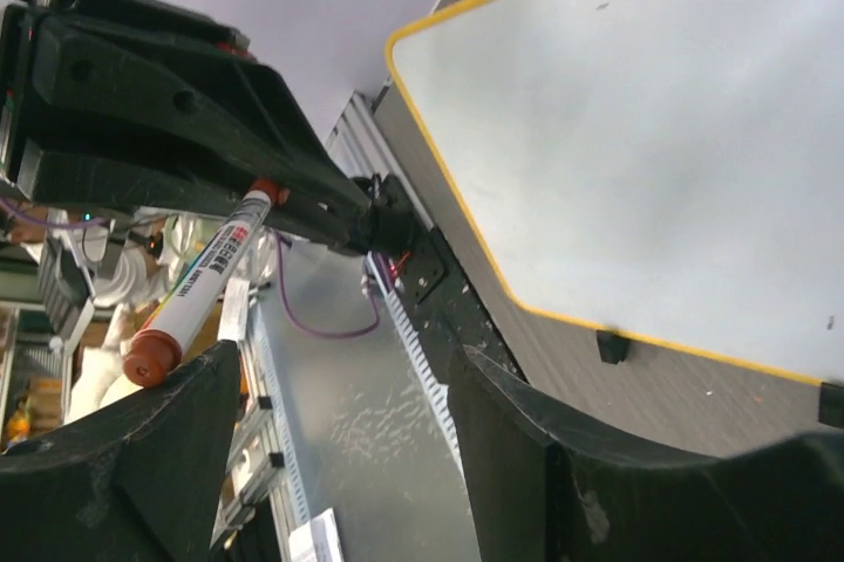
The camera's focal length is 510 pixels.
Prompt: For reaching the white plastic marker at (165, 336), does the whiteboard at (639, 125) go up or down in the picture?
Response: Down

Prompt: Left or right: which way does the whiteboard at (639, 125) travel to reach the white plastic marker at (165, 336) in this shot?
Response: Left

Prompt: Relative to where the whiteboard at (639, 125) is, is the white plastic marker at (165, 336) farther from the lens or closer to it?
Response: Closer

